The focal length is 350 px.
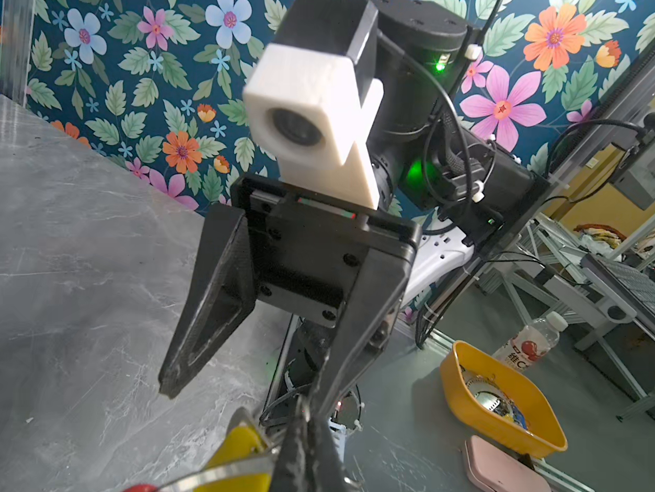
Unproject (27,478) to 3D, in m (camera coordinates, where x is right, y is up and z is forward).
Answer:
(-0.278, -0.201, 0.316)

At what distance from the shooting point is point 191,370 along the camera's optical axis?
6.01 inches

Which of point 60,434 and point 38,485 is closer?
point 38,485

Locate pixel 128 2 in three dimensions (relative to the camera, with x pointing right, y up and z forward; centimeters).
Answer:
(-36.8, 42.1, 62.0)

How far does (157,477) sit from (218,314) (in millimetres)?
310

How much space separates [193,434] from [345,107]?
0.43 meters

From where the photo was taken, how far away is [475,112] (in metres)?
0.63

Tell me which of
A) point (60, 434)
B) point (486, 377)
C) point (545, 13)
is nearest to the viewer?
point (60, 434)

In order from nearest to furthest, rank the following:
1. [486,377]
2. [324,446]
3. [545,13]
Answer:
[324,446]
[545,13]
[486,377]

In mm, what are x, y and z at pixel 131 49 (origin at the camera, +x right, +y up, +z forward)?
(-383, 357, 657)

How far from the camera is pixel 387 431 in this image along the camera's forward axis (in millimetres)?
577

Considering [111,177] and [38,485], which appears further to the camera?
[111,177]

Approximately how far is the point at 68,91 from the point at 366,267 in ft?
2.78

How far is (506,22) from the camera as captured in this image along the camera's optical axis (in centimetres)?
56.6

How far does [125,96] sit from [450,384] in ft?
2.77

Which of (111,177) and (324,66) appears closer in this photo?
(324,66)

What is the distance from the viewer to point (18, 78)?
2.247 feet

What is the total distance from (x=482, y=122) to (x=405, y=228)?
21.93 inches

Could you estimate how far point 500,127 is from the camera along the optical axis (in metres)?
0.64

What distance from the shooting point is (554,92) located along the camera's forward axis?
604 mm

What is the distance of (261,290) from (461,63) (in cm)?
18.0

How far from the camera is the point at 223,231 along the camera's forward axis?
16.6 cm

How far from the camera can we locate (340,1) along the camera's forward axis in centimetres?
11.6
